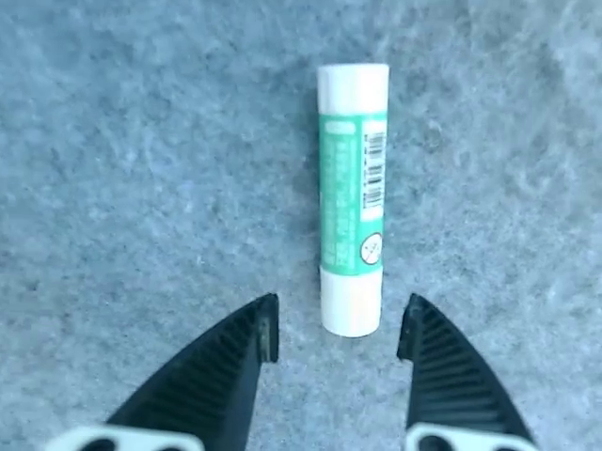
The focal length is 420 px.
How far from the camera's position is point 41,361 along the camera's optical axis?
16.1cm

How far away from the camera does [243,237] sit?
14.4 centimetres

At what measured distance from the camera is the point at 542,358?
157 millimetres

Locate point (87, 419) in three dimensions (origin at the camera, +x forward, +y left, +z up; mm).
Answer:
(170, 90, -77)

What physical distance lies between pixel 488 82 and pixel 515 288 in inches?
2.79

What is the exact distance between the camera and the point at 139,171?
137mm

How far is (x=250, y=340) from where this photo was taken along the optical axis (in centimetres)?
10.6

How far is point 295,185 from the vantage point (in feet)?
0.45

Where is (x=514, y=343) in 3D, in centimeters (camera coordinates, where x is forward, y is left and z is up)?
(15.5, -7.4, -4.3)

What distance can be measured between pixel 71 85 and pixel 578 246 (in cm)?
17.0

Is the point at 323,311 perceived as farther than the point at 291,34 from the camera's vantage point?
Yes

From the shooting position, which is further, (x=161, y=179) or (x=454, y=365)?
(x=161, y=179)

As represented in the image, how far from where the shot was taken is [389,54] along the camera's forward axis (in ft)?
0.41

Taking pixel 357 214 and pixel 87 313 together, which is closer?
pixel 357 214

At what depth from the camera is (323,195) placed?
13.0 cm

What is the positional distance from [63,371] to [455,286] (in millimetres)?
150

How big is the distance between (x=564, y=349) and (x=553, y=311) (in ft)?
0.06

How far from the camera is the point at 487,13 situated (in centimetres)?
12.1

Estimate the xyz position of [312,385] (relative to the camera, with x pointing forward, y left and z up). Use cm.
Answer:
(16.3, 0.0, -6.1)

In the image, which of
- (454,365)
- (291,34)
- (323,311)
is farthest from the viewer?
(323,311)

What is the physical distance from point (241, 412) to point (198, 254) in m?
0.07

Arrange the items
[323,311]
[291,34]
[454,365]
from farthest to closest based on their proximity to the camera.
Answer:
[323,311] > [291,34] > [454,365]

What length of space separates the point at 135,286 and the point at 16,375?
6.5cm
